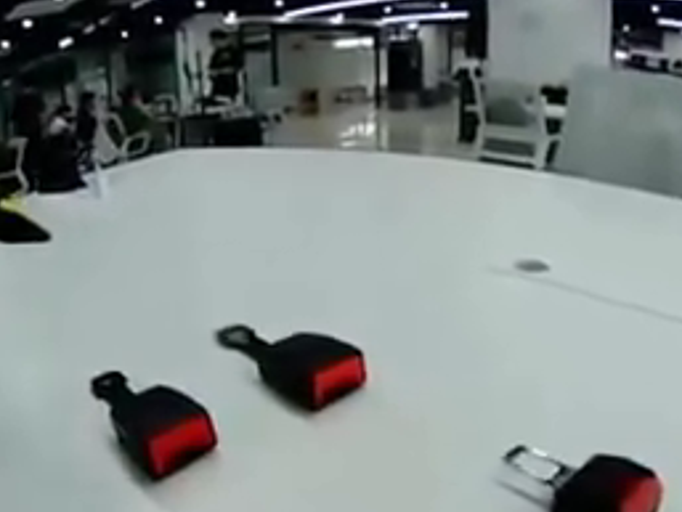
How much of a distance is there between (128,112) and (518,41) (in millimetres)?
4186

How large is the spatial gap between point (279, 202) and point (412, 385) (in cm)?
63.6

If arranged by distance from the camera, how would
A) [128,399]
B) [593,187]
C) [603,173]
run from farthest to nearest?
1. [603,173]
2. [593,187]
3. [128,399]

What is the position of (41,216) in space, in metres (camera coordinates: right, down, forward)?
(-0.703, -0.128, 1.190)

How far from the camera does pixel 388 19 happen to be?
21.204 ft

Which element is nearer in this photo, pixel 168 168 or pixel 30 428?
pixel 30 428

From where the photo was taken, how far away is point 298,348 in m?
0.386

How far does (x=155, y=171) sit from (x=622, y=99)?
4.022 feet

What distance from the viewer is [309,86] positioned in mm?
6621

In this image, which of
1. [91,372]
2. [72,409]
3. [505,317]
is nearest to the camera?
[72,409]

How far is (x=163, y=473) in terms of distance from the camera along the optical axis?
0.301 metres

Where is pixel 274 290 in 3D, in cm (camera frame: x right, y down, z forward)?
(-6.8, 3.4, 57.5)

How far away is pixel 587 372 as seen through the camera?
1.248 feet

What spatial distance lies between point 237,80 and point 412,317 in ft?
21.102

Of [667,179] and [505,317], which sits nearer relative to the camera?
[505,317]

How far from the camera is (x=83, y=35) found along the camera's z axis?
6.067 metres

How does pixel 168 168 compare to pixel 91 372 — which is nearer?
pixel 91 372

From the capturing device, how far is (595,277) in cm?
56.7

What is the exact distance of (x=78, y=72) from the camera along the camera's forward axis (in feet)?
20.247

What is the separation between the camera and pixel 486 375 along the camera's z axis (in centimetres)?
38.8

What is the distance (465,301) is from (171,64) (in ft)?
22.745

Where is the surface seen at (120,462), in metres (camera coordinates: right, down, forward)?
(-0.144, 0.124, 0.320)

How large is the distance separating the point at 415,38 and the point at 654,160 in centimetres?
580.8
